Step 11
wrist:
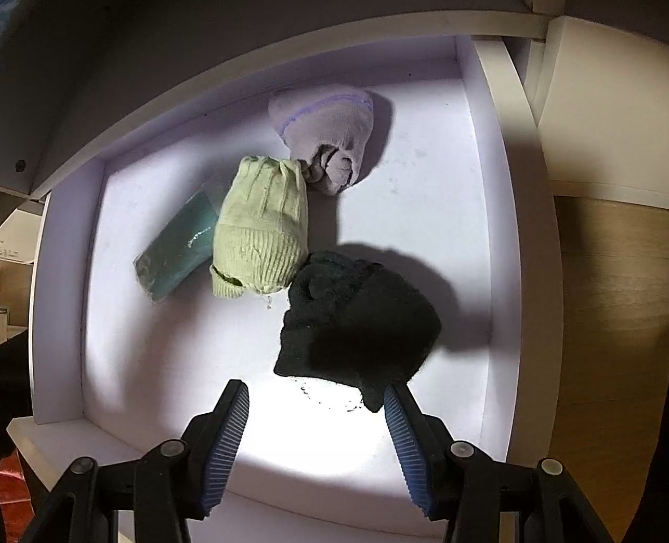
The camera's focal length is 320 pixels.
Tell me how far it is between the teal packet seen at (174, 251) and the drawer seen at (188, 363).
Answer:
8.6 cm
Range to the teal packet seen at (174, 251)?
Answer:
21.2 cm
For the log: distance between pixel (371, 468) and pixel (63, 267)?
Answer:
37.2 cm
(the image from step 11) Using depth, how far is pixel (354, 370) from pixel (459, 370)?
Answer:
6.0 cm
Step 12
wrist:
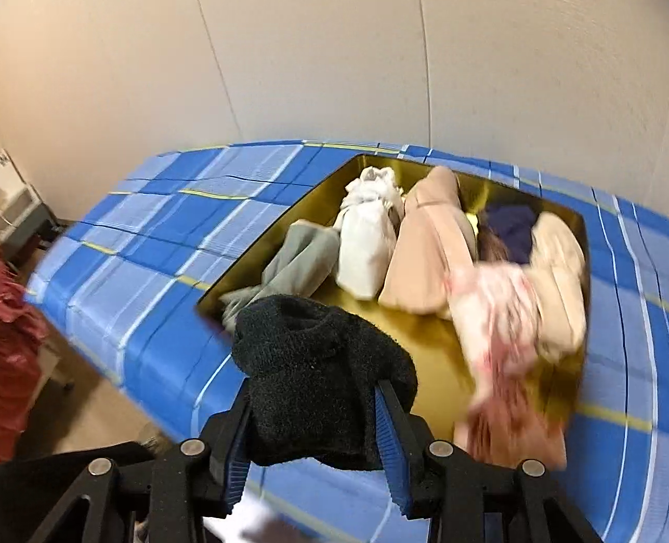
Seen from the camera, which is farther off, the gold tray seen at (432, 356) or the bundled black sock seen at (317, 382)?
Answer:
the gold tray
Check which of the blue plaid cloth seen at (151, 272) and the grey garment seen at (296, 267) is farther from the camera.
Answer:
the blue plaid cloth
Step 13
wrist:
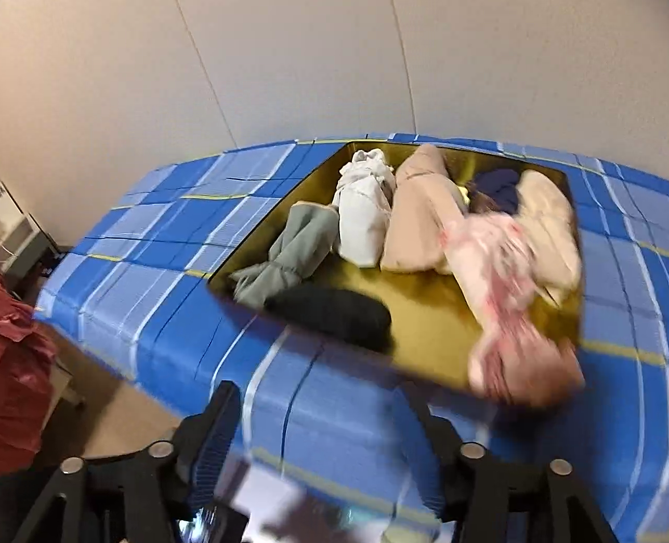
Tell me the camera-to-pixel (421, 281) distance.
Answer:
28.2 cm
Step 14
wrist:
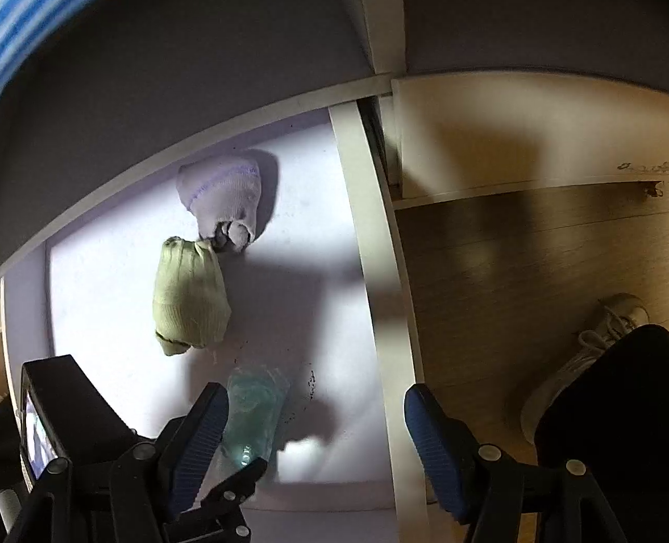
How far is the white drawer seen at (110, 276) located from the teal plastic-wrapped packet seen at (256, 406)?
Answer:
20.3 cm
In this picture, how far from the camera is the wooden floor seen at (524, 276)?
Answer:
33.8 cm
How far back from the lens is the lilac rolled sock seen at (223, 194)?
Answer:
20.3 cm
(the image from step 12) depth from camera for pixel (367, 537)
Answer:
16.5 cm
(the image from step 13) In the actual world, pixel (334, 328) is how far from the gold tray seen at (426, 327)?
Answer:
7.6 cm
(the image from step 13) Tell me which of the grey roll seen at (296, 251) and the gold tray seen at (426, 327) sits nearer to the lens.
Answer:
the gold tray
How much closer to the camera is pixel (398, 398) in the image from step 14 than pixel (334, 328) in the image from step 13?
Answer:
9.6 cm
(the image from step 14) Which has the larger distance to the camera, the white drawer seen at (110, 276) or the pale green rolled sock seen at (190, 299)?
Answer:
the white drawer
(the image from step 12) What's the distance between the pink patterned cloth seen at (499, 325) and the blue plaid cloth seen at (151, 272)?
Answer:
39.4 cm
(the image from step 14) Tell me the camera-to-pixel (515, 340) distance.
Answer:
32.9 cm
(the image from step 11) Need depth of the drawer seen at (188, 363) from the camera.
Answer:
21.8 cm
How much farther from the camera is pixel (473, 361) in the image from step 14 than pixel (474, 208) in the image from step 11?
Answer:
16.7 cm
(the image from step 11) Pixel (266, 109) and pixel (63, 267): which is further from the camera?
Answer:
pixel (63, 267)
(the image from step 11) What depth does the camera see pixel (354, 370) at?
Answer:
14.8 cm
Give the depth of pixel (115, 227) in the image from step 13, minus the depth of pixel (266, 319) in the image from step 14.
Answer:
32.3 cm
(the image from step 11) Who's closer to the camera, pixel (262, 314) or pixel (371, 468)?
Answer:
pixel (371, 468)
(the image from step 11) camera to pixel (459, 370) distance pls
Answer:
15.9 cm
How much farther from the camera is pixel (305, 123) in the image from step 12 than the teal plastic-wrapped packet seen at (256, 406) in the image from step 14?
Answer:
35.4 cm
